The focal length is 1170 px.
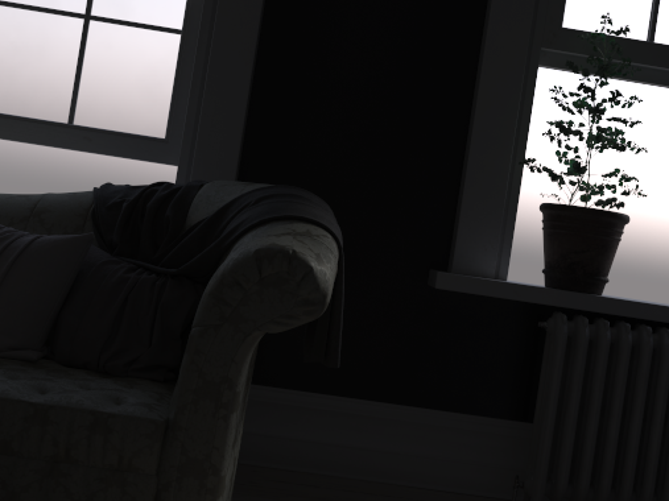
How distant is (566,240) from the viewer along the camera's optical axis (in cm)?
467

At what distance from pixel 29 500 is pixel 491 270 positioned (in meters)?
2.23

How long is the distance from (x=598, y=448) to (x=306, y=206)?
184 centimetres

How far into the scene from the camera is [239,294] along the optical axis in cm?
326

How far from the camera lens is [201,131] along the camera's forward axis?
15.7 ft

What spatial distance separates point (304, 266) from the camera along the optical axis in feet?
10.6

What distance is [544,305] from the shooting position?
195 inches

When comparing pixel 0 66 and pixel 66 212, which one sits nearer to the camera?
pixel 66 212

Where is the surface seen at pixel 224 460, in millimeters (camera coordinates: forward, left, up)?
(3287, 301, -582)

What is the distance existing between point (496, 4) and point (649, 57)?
2.26 feet

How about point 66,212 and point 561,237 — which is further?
point 561,237

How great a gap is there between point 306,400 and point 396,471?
0.48 metres

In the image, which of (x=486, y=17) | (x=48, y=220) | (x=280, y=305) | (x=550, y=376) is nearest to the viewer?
(x=280, y=305)

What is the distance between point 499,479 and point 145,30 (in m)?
2.39

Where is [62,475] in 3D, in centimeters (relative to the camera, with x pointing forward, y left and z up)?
(327, 74, -61)

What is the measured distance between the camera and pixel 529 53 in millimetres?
4850

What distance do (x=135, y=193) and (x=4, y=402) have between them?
1.21 m

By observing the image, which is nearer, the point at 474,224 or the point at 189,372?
the point at 189,372

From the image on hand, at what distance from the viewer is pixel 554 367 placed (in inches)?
180

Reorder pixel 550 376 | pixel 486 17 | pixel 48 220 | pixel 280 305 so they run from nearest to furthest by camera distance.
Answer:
pixel 280 305 → pixel 48 220 → pixel 550 376 → pixel 486 17

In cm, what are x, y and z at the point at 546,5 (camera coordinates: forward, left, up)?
(483, -89, 103)

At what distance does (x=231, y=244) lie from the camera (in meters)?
3.69

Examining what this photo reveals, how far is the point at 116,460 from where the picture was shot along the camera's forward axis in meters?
3.27
